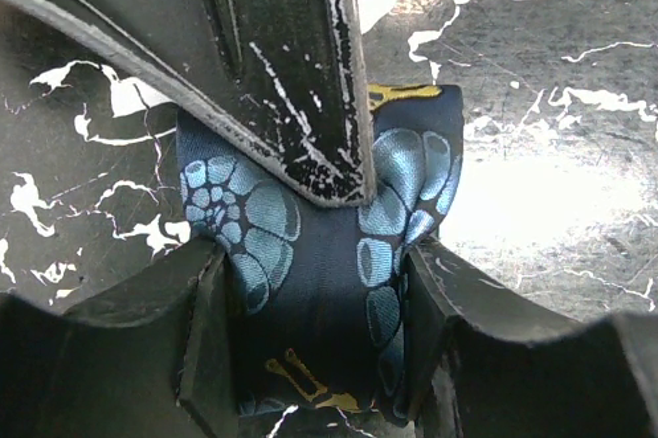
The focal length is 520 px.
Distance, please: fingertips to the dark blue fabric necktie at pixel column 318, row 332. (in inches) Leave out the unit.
1.6
